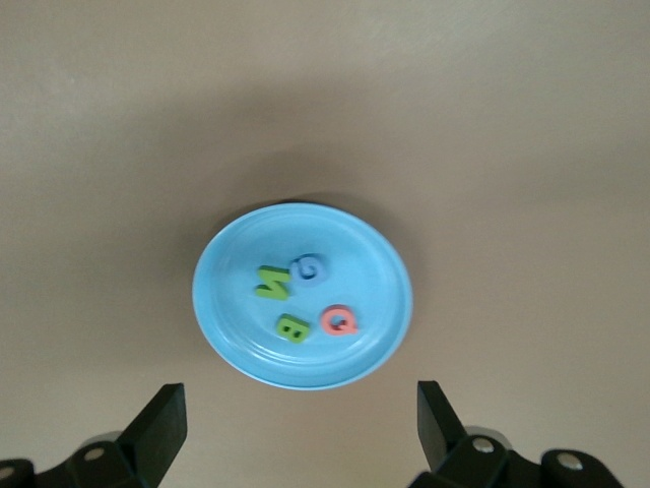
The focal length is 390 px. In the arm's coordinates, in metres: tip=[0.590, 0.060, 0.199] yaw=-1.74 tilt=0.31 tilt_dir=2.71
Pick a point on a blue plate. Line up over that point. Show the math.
Blue plate: at (224, 306)
Where the gripper would land: (330, 224)
Gap right in the picture ≈ -0.103 m
Gap up in the picture ≈ -0.086 m
Picture right, in the arm's axes = (cos(yaw), sin(yaw)) = (cos(-1.74), sin(-1.74)) = (-0.168, -0.986)
Picture up, in the arm's axes = (-sin(yaw), cos(yaw)) = (0.986, -0.168)
Move = gap right × picture right + gap up × picture up = -0.103 × (-0.168, -0.986) + (-0.086) × (0.986, -0.168) = (-0.067, 0.116) m
Goal = tip + move = (0.590, 0.060) + (-0.067, 0.116) = (0.523, 0.176) m
Distance to move = √((-0.067)² + 0.116²) = 0.134 m
Lined up to begin with (within 0.02 m)? 0.134 ≥ 0.02, so no
